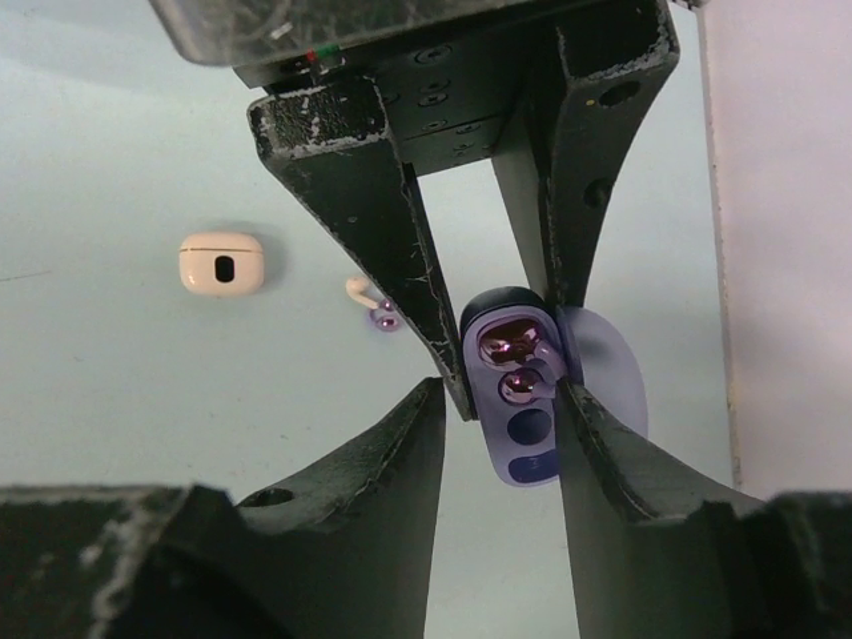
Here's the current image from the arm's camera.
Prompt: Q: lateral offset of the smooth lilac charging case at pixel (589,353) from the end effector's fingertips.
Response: Right 2.3 centimetres.

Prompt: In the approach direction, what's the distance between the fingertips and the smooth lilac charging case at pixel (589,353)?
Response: 0.7 centimetres.

